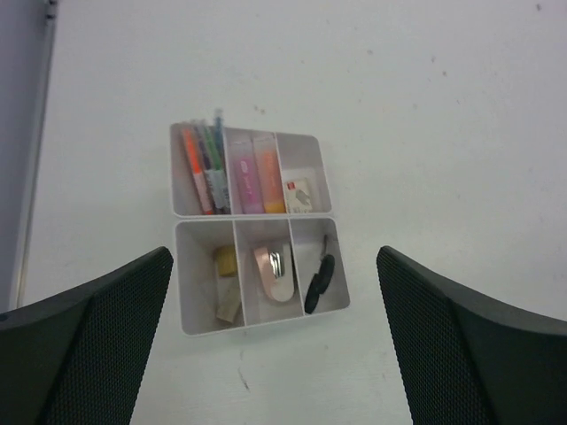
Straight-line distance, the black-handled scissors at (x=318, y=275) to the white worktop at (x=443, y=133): 273 millimeters.
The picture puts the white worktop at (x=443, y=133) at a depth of 455 millimeters.
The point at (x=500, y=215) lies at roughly 421 millimeters from the camera.
